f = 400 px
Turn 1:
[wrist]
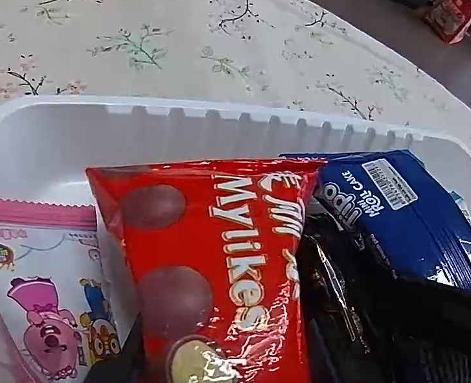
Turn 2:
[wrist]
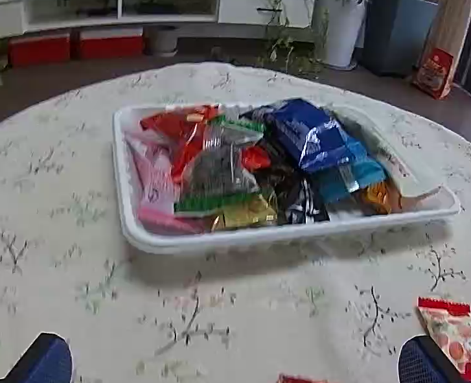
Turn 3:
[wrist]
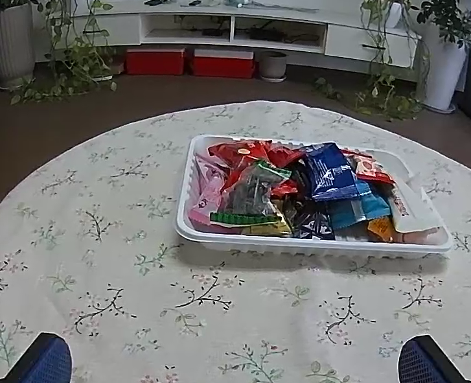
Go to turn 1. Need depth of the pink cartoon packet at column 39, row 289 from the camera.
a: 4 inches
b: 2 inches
a
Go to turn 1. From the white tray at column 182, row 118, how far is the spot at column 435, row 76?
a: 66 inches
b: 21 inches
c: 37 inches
a
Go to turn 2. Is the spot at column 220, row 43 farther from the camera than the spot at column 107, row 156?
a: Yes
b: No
a
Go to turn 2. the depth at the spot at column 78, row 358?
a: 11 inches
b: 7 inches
b
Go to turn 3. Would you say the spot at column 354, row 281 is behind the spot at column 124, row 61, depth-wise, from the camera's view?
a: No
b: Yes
a
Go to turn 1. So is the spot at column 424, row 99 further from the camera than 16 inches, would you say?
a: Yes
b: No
b
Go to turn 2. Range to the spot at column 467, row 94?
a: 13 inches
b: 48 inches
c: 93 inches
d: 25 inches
c
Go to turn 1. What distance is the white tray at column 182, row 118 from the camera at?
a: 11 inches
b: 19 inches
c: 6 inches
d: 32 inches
c
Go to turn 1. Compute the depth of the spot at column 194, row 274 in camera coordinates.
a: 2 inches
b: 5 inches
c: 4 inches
c
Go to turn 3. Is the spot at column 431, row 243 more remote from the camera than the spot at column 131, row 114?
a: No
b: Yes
a
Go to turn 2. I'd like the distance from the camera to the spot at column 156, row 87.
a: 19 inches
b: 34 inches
a
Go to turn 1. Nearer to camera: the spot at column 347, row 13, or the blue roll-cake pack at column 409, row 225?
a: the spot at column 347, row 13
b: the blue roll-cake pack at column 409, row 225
b
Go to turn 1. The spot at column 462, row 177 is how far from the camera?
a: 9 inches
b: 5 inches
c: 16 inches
a
